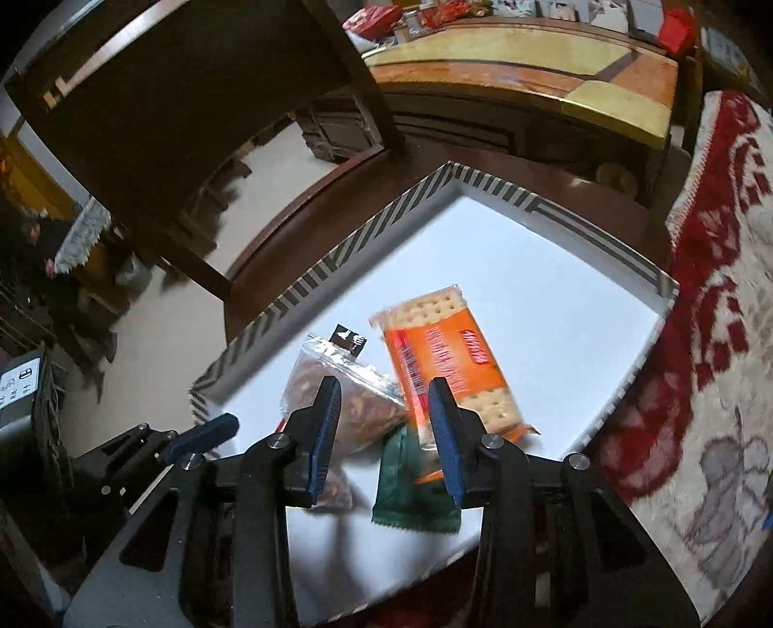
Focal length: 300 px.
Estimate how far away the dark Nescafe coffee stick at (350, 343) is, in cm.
24.7
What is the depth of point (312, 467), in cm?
7.1
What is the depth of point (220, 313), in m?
1.05
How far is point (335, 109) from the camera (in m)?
0.85
